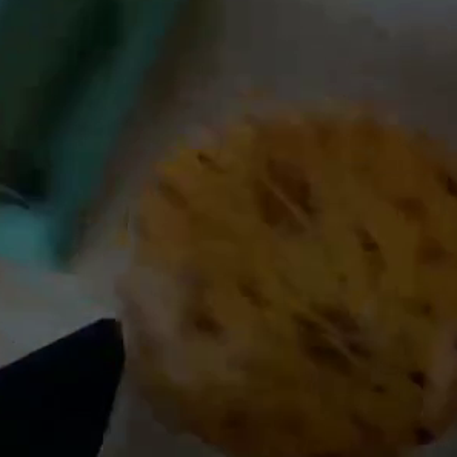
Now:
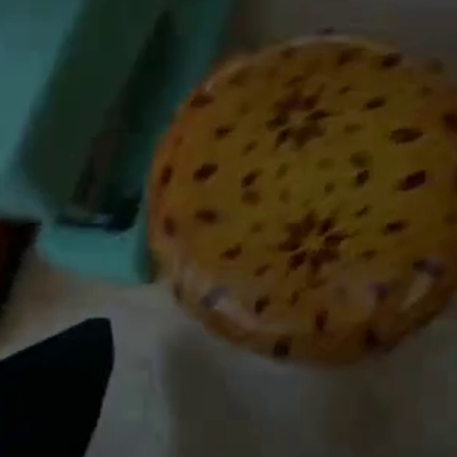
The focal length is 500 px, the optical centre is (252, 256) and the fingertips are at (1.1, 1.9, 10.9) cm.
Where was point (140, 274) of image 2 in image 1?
[53, 256]
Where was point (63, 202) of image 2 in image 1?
out of view
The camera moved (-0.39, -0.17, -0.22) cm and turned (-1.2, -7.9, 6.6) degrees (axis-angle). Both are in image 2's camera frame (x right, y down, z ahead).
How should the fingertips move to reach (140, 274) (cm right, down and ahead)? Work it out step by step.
Same point in image 1: (53, 256)
Lens distortion: too large to triangulate
Estimated depth ≈ 12.8 cm
Right of the camera = (x − centre x) × depth / focal length = (140 − 252) × 12.8 / 500 = -2.9 cm
Down from the camera = (y − centre y) × depth / focal length = (274 − 256) × 12.8 / 500 = 0.5 cm
From the fingertips = (right, down, depth) − fingertips = (-2.9, 0.5, 12.8) − (1.1, 1.9, 10.9) = (-4.0, -1.4, 1.9) cm
If I closed now, would that point be between the fingertips? no
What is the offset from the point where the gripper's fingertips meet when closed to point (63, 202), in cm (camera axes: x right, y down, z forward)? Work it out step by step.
Same point in image 1: out of view, so can't triangulate
Estimated depth ≈ 10.2 cm
Right of the camera = (x − centre x) × depth / focal length = (63 − 252) × 10.2 / 500 = -3.9 cm
Down from the camera = (y − centre y) × depth / focal length = (202 − 256) × 10.2 / 500 = -1.1 cm
From the fingertips = (right, down, depth) − fingertips = (-3.9, -1.1, 10.2) − (1.1, 1.9, 10.9) = (-5.0, -3.0, -0.7) cm
If I closed now, would that point be between the fingertips? no
